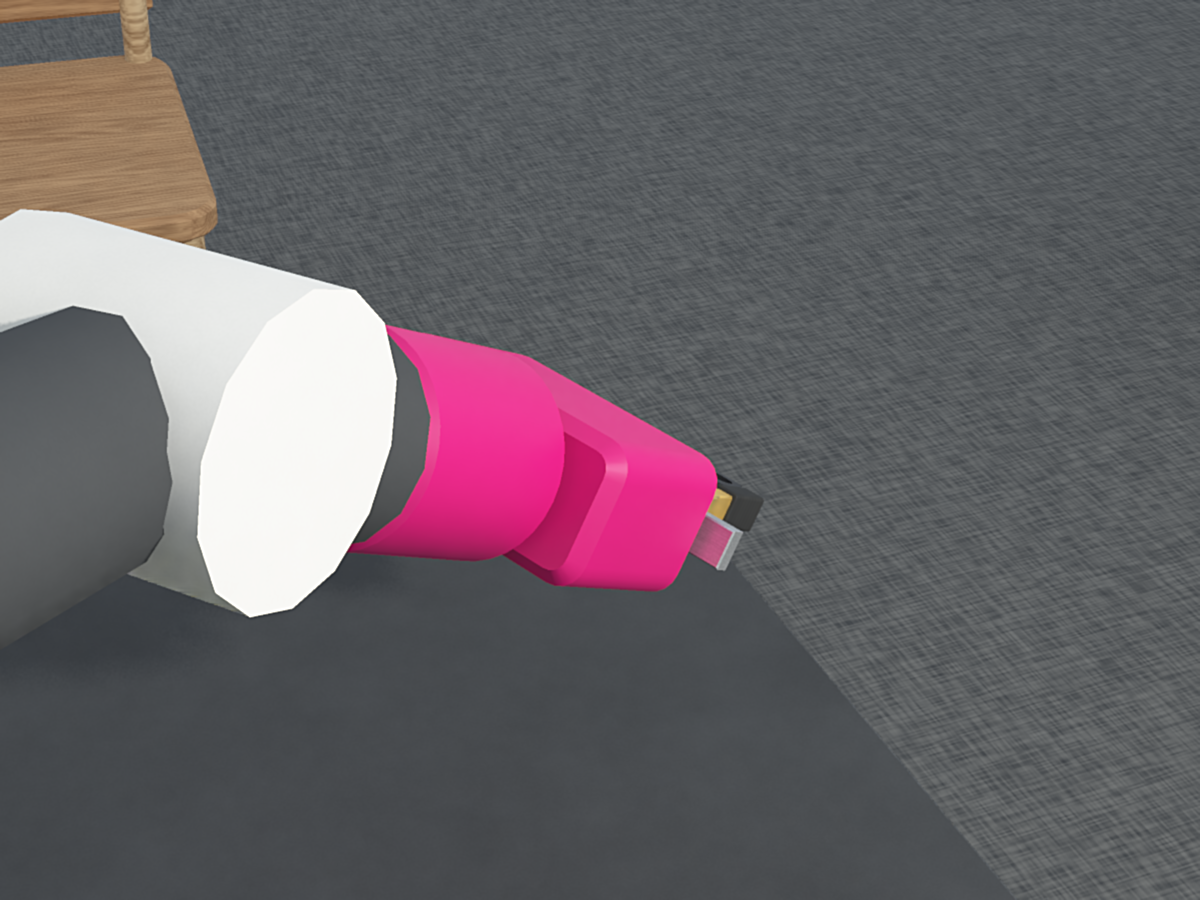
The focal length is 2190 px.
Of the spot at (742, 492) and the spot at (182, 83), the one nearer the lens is the spot at (742, 492).
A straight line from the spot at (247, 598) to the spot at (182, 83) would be 121 inches long.
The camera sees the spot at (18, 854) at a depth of 30 inches.
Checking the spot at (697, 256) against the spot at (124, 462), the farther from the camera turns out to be the spot at (697, 256).
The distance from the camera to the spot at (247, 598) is 20 inches.
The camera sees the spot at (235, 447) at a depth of 19 inches.
